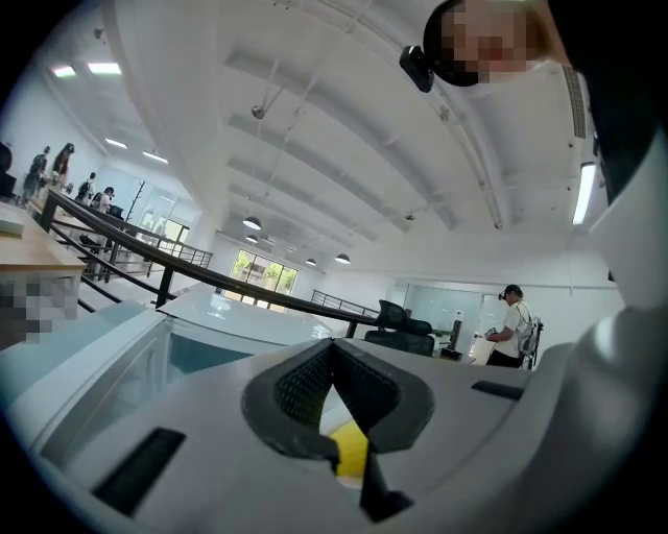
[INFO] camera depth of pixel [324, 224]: 5.4 m
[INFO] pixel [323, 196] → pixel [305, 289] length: 3.4 m
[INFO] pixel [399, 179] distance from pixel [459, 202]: 1.4 m
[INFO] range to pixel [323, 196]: 4.3 m
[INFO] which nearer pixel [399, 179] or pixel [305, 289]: pixel [399, 179]
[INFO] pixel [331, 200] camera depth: 4.3 m
